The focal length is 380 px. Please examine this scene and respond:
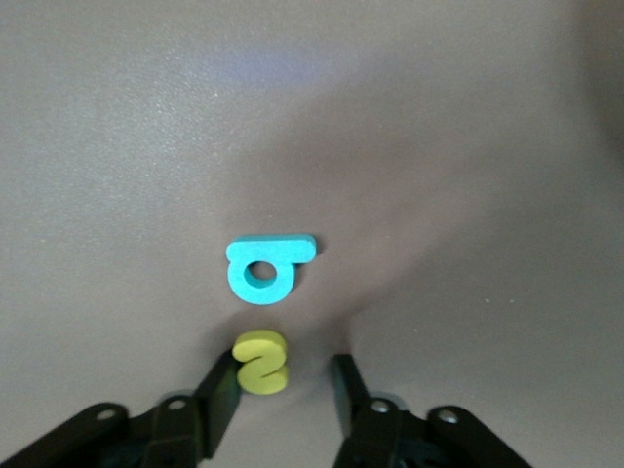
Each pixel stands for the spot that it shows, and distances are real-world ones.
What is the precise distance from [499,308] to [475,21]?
0.102 meters

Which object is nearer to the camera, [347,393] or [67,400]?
[347,393]

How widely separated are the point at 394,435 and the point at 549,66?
0.126 meters

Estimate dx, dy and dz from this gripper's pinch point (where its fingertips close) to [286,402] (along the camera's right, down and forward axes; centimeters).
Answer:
(-0.1, 1.0, -0.6)

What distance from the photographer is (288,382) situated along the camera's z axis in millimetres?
155

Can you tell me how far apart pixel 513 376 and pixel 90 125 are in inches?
7.40

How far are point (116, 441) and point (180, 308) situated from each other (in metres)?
0.053

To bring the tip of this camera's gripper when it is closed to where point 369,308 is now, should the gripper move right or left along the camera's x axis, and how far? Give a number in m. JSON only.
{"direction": "right", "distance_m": 0.032}

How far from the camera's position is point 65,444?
97mm

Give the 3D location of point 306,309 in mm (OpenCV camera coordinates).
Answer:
(-3, 29, 147)

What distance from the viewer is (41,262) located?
144 millimetres

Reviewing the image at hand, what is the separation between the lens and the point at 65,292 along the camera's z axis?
5.77 inches

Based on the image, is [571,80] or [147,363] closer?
[571,80]

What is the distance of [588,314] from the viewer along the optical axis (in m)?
0.146

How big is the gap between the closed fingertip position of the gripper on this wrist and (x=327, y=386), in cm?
1.8

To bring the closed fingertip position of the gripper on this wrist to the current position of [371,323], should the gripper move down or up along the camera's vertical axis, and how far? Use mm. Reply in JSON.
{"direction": "up", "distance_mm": 25}

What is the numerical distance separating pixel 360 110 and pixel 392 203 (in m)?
0.034

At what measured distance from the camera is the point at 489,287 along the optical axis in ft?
0.470

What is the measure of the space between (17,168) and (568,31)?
0.638 ft

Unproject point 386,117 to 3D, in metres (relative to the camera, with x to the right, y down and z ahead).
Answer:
(0.025, -0.040, 0.129)

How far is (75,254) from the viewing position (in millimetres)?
143

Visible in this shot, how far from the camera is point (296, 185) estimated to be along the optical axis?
0.442 ft

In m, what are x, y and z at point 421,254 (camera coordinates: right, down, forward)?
(0.040, 0.007, 0.141)

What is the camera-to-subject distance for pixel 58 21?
0.123 metres
